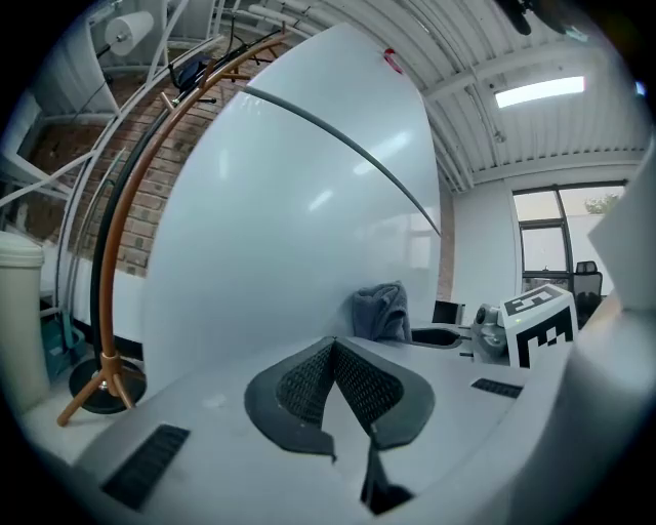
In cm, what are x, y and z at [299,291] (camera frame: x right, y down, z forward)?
(-3.1, 2.7, 14.2)

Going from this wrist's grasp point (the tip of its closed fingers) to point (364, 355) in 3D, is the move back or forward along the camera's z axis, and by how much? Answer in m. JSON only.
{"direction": "back", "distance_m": 0.027}

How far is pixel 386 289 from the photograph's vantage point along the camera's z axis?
15.4 centimetres

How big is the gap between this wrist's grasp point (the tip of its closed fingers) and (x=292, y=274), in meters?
0.068

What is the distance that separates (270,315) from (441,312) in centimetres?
157.5

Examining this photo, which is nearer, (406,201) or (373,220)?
(373,220)

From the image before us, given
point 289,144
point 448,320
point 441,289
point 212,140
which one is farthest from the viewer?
point 441,289

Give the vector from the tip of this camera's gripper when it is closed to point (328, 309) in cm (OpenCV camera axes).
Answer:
(-1.2, -0.5, 4.8)

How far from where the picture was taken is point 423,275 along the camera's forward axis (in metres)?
0.302

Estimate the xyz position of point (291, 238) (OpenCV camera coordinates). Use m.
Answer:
(-0.037, -0.022, 0.138)

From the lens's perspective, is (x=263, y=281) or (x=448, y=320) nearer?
(x=263, y=281)

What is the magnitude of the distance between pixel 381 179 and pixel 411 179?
0.378ft

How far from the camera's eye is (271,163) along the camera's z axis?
0.125 metres

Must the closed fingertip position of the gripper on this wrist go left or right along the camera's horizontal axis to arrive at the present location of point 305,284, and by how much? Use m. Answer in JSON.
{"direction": "left", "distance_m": 0.033}

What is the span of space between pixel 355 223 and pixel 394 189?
0.373 feet

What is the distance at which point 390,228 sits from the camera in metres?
0.220

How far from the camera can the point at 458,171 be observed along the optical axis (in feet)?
6.439

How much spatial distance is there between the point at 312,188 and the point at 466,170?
301.5cm

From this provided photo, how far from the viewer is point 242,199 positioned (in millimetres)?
114

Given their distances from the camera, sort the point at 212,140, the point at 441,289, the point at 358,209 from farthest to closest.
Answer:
the point at 441,289 > the point at 358,209 > the point at 212,140

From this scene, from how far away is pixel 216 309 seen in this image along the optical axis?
104 mm

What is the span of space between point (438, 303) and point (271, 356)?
5.110 feet

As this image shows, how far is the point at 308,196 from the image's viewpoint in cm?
14.6

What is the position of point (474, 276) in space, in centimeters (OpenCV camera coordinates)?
(233.6, 22.3, 205.0)

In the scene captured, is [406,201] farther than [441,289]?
No

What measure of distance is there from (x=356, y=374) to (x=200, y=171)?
0.187 m

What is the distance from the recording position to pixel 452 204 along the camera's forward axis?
2.470 metres
